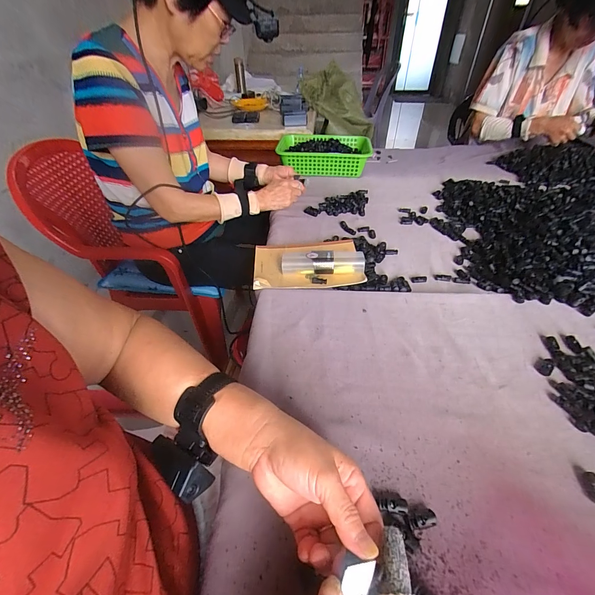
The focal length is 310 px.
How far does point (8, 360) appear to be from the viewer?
0.176 meters

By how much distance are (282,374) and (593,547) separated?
13.54 inches

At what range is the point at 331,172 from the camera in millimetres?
993

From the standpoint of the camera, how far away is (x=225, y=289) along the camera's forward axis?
2.841ft

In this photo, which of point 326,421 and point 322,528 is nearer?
point 322,528

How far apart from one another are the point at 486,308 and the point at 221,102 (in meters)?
2.385

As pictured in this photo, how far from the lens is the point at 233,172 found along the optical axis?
95.7cm

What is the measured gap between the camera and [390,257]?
2.196ft

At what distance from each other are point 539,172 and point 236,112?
1.745 m

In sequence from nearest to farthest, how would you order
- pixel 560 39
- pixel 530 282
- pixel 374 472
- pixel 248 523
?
pixel 248 523 < pixel 374 472 < pixel 530 282 < pixel 560 39

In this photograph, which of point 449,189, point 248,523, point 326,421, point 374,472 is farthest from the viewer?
point 449,189

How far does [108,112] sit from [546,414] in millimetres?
830

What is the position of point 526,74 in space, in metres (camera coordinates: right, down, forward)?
(0.802, -0.782, 1.089)

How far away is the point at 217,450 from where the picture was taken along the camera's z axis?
0.943 ft

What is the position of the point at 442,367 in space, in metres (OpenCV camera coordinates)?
(0.201, 0.098, 0.431)

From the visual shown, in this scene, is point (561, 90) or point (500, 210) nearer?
point (500, 210)

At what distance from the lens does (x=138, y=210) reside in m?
0.739

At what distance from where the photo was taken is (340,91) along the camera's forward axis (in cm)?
196.7

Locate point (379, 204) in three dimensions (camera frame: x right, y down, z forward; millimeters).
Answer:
(230, -259, 869)

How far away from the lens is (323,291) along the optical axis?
0.555 metres

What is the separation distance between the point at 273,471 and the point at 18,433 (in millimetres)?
172

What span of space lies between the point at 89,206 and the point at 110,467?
2.974 ft
